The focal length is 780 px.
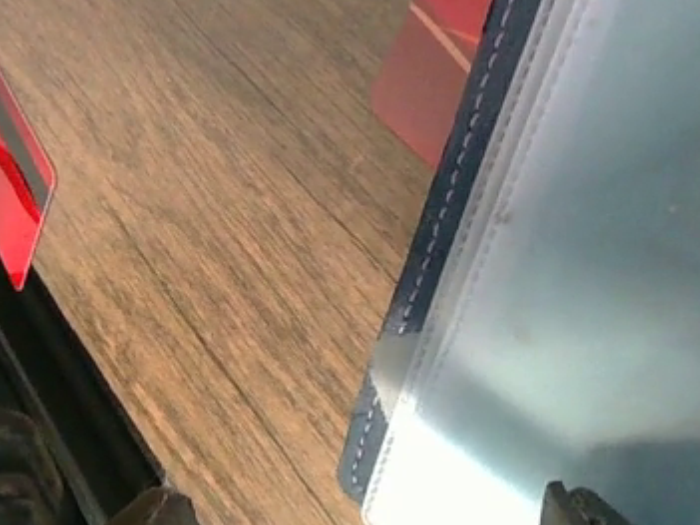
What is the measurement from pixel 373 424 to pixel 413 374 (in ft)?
0.06

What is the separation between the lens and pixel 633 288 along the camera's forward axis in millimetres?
87

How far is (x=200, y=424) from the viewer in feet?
0.62

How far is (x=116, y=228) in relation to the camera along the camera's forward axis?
20.6cm

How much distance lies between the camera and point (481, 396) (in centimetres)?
10.5

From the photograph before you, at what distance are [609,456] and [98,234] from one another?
6.29 inches

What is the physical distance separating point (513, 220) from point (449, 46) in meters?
0.04

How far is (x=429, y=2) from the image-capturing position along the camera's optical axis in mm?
122

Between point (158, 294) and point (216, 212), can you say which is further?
point (158, 294)

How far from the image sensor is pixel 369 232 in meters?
0.14

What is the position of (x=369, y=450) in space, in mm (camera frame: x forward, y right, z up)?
(129, 3, -31)

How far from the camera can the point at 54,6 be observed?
0.704 feet

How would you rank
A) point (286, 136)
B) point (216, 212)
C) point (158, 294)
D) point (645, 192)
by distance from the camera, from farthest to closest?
point (158, 294)
point (216, 212)
point (286, 136)
point (645, 192)

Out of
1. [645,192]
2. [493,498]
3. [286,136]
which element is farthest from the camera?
[286,136]

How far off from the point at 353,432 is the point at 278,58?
0.236 feet

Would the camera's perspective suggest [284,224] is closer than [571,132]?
No

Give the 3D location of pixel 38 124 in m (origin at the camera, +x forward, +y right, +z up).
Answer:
(0.233, -0.093, 0.041)

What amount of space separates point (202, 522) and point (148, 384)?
3.8cm

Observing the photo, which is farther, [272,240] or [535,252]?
[272,240]

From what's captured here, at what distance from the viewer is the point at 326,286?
0.15m

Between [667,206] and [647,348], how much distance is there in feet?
0.05

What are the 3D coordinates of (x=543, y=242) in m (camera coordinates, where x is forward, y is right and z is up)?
(0.094, 0.023, 0.002)

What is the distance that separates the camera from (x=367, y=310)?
0.14m
